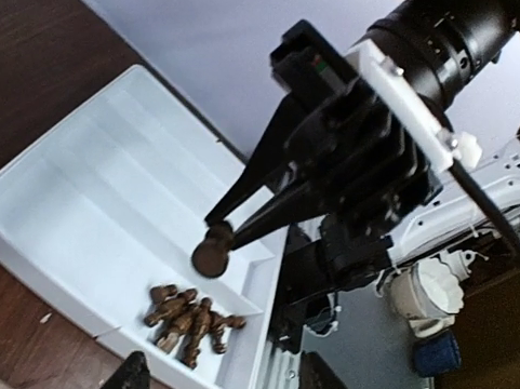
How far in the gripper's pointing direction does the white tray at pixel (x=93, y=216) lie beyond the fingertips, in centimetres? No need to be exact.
Still 20cm.
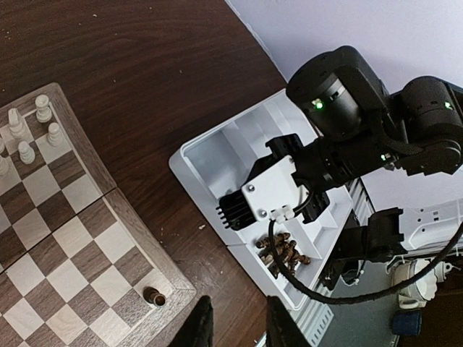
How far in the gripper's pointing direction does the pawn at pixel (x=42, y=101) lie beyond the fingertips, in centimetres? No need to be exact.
Still 12cm.
